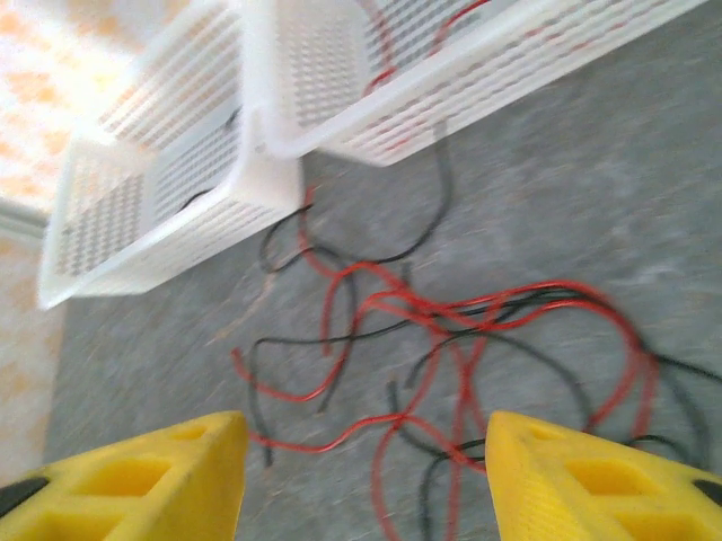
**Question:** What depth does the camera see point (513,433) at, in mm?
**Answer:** 79

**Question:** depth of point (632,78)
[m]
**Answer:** 0.275

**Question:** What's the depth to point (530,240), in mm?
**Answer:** 285

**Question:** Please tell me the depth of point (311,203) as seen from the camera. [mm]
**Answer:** 417

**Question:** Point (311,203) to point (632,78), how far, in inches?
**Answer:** 10.5

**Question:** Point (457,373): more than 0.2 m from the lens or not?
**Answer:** yes

